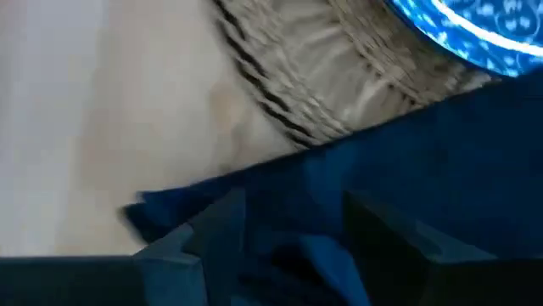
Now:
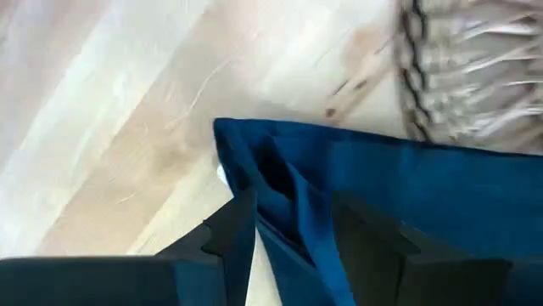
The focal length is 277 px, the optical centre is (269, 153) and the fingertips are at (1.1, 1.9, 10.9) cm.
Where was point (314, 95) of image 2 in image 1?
[201, 159]
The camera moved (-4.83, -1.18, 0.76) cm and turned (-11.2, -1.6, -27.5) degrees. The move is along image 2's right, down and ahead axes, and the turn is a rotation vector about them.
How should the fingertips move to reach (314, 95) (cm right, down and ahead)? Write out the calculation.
Same point in image 1: (201, 159)
Lens distortion: small
Without the rotation = (201, 159) rotated by (11.2, 1.6, 27.5) degrees = (225, 75)
Parallax in x = 225 - 314 = -89 px
Pixels from centre = 225 - 269 = -44 px
Depth = (focal length * move right - pixels from centre * move ahead) / parallax = (277 * (-4.83) - (-44) * 0.76) / (-89) = (-1337.91 - (-33.44)) / (-89) = -1304.47 / (-89) = 14.7 cm
Right of the camera = (x - centre x) * depth / focal length = (314 - 269) * 14.7 / 277 = 2.4 cm
Down from the camera = (y - centre y) * depth / focal length = (95 - 153) * 14.7 / 277 = -3.1 cm
Offset = (right, down, depth) - fingertips = (2.4, -3.1, 14.7) - (1.1, 1.9, 10.9) = (1.3, -5.0, 3.8) cm
Would the fingertips close on that exact spot? no
